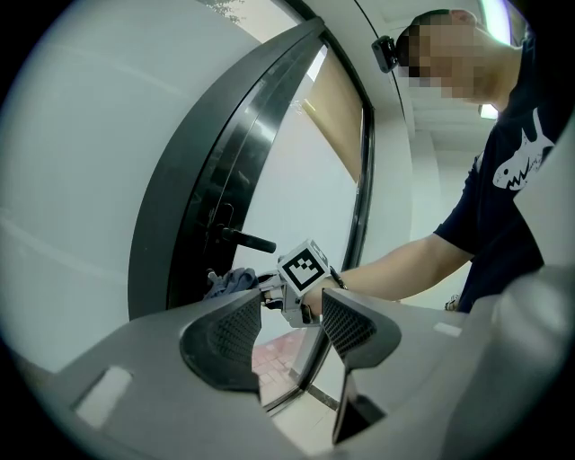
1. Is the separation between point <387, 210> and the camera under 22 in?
No.
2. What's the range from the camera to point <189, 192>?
Roughly 6.7 in from the viewpoint.
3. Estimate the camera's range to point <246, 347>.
I'd say 2.8 in.
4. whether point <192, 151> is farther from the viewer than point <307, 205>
No.
